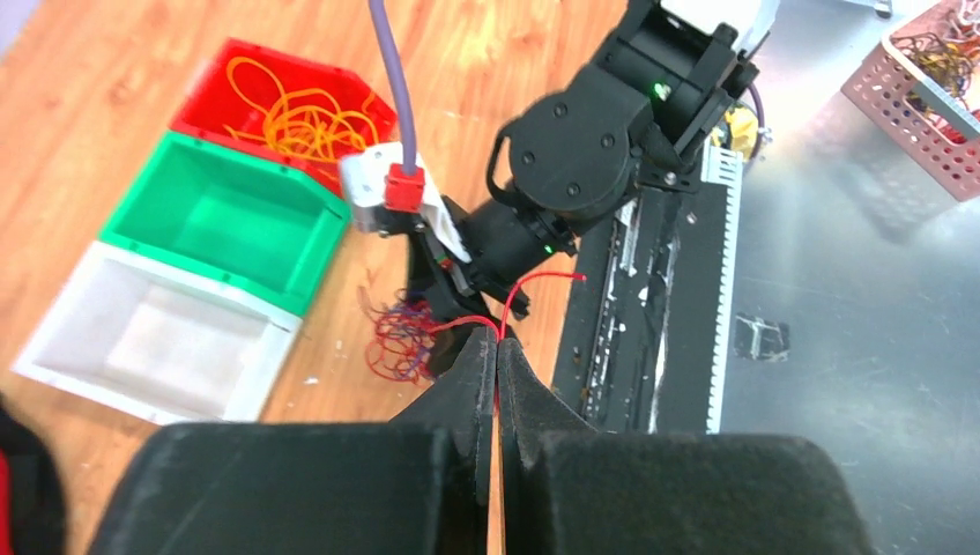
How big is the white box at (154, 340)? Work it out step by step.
True size ≈ 18.9 cm
Endpoints: (53, 304), (273, 383)
Size in the image = √((273 - 53)² + (383 - 304)²) = 234 px
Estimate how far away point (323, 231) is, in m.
0.48
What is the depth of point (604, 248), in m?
0.54
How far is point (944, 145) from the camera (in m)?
0.55
